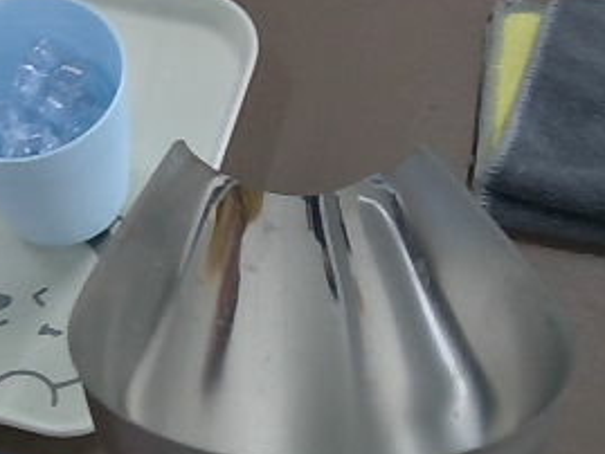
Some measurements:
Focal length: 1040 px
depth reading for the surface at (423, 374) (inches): 5.7
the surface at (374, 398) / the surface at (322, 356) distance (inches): 0.4
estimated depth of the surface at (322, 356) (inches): 5.7
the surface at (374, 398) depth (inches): 5.6
